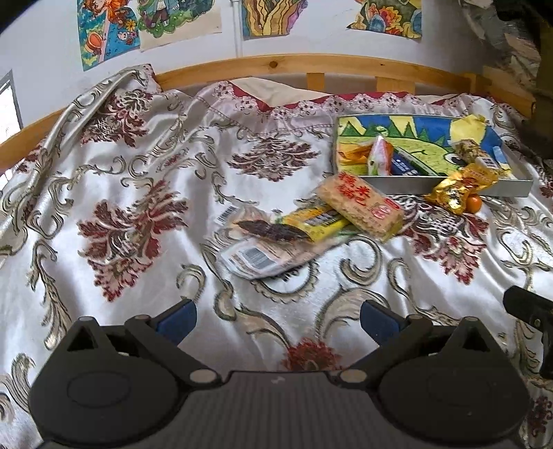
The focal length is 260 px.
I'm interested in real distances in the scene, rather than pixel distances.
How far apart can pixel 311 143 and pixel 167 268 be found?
0.382 m

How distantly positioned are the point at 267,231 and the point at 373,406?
0.745 feet

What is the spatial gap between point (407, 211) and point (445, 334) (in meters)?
0.259

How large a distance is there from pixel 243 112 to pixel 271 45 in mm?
267

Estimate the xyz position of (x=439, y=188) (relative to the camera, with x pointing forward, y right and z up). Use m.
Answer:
(0.294, 0.219, 0.071)

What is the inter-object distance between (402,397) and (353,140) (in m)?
0.504

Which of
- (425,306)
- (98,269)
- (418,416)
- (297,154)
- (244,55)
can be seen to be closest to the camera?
(418,416)

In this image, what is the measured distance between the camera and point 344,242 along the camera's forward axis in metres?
0.256

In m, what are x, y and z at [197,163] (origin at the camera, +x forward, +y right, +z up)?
(0.363, -0.123, 0.116)

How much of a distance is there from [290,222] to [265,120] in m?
0.366

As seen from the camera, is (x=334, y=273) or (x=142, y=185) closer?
(x=334, y=273)

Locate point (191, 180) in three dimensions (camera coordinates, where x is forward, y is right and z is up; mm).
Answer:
(331, -119, 81)

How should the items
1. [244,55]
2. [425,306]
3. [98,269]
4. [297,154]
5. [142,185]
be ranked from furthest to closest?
[244,55] → [297,154] → [142,185] → [98,269] → [425,306]

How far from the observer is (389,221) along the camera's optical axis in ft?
0.876

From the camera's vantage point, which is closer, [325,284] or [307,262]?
[325,284]

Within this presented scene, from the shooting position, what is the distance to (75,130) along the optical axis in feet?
1.015

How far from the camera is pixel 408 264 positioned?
22.5 centimetres

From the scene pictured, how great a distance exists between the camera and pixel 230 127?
51.9 cm

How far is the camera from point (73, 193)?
0.275 m

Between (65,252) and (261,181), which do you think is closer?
(65,252)

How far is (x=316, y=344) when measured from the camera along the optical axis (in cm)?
17.9

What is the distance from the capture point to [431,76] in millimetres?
513

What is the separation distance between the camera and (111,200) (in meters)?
0.295
